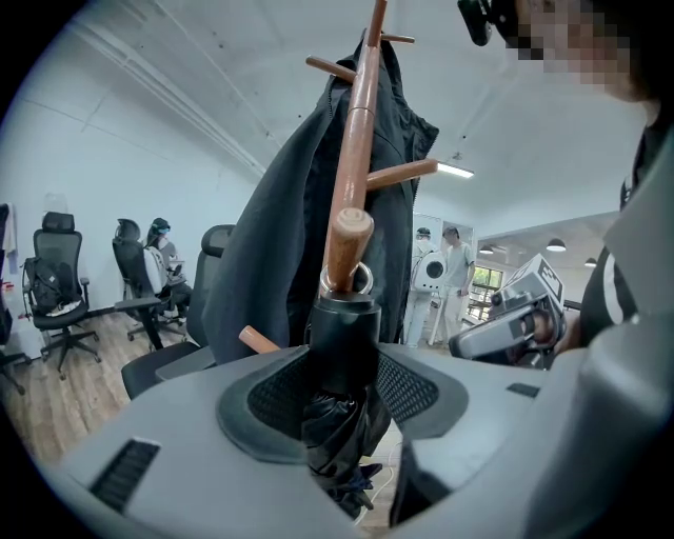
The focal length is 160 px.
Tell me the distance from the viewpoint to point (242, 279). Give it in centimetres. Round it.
19
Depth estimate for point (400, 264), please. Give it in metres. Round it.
0.18
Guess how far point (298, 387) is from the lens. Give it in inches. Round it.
3
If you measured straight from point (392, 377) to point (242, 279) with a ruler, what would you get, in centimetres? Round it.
19
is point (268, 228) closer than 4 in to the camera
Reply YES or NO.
NO
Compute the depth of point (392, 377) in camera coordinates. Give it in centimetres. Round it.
8
